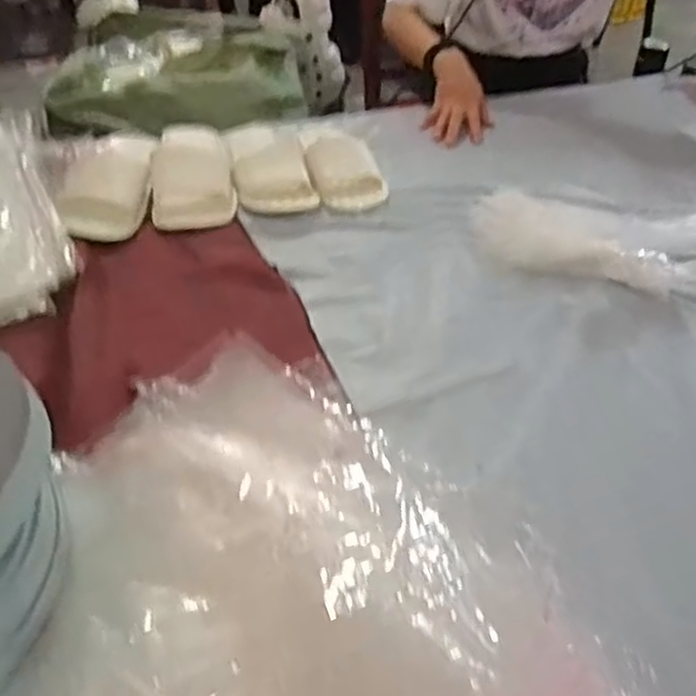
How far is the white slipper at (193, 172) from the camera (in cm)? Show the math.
Edges: (193, 125), (193, 230)
Actual size across the line of sight ~ 13.0 cm
Size in pixels = 230 - 125 = 105 px
Focal length ~ 730 px
Distance = focal length * actual size / size in pixels = 730 * 13.0 / 105 = 90.4 cm
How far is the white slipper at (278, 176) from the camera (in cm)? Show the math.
Edges: (262, 126), (282, 214)
Actual size across the line of sight ~ 11.6 cm
Size in pixels = sqrt((282 - 262)**2 + (214 - 126)**2) = 90 px
Distance = focal length * actual size / size in pixels = 730 * 11.6 / 90 = 94.1 cm
